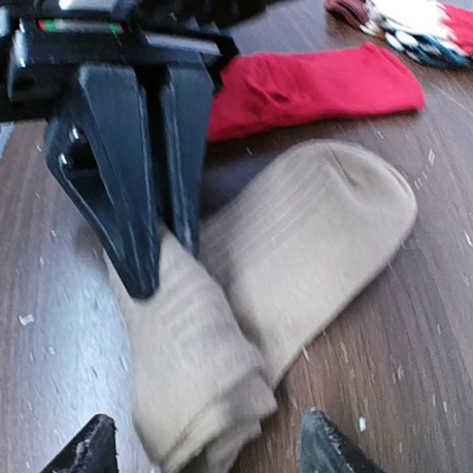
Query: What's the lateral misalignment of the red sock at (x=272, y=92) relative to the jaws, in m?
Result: Looks like 0.040 m right.
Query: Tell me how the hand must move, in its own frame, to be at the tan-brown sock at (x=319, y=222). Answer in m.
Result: Move the gripper 0.052 m right, 0.036 m up and 0.081 m forward.
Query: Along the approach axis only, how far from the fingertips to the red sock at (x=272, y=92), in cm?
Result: The red sock at (x=272, y=92) is 15.1 cm ahead.
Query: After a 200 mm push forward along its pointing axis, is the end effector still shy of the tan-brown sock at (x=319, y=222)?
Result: nope
